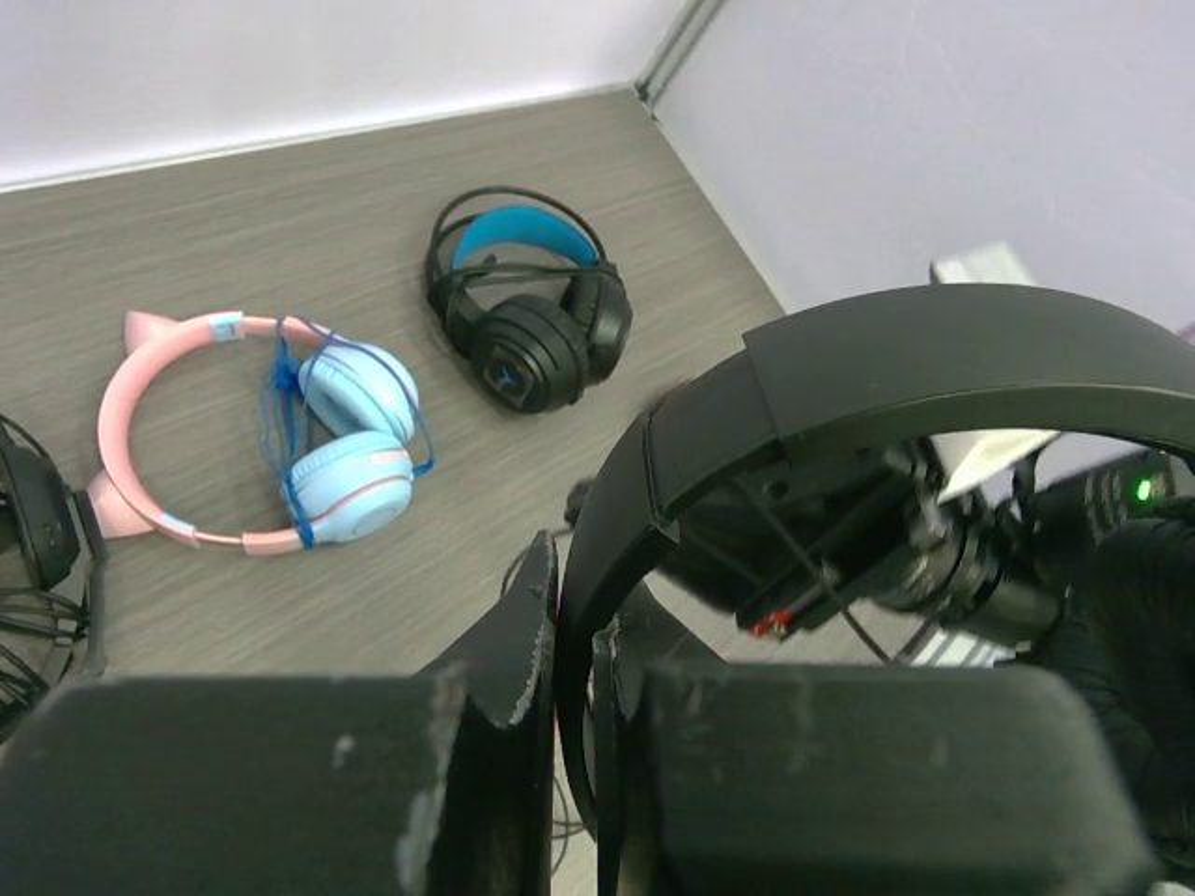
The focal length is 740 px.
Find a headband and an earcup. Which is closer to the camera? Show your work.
Headband: pixel (882, 368), depth ≈ 7.9 cm
Earcup: pixel (350, 486), depth ≈ 48.1 cm
Compare the depths: 7.9 < 48.1
Answer: headband
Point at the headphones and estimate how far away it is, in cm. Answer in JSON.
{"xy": [533, 350], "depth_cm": 57.0}
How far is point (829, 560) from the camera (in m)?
0.265
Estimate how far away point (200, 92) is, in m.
0.563
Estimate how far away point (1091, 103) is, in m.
0.623
